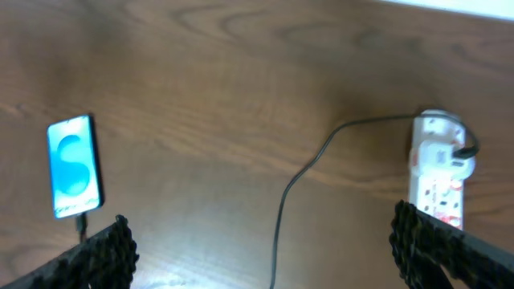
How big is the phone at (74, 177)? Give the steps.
Actual size: about 15.6 cm
Endpoints: (67, 120), (79, 213)
Size in pixels = sqrt((79 - 67)^2 + (213 - 120)^2) = 94 px
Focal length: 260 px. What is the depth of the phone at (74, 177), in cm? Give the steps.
Distance from the camera = focal length * actual size / size in pixels = 260 * 15.6 / 94 = 43.1 cm
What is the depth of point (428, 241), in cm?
7.5
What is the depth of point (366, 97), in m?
0.430
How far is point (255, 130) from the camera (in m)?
0.424
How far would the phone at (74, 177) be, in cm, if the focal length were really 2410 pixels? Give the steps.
Distance from the camera = focal length * actual size / size in pixels = 2410 * 15.6 / 94 = 400.0 cm
